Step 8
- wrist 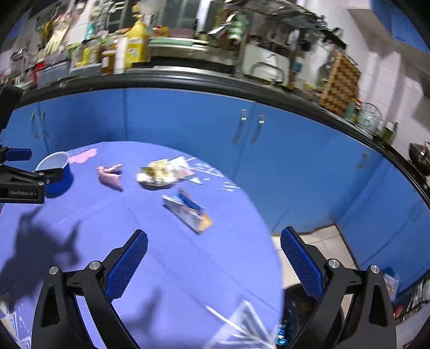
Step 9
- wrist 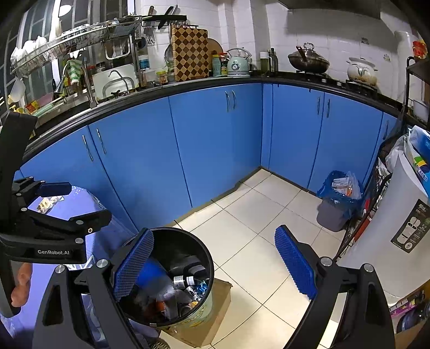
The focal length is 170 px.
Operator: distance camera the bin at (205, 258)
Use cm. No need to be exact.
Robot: 29 centimetres
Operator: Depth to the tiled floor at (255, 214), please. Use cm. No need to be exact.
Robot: 102 centimetres
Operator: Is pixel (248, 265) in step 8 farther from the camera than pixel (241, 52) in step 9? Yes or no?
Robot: No
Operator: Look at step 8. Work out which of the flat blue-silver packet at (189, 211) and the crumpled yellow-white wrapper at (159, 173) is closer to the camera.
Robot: The flat blue-silver packet
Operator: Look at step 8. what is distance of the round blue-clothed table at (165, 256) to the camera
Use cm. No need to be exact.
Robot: 20 centimetres
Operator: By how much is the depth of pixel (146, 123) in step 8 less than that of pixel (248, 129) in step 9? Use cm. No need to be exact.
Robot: 66 centimetres
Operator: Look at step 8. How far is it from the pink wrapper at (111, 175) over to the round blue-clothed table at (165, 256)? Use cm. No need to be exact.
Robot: 17 centimetres
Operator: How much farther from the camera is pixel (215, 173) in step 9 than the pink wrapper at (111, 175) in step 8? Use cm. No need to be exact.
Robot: 80 centimetres
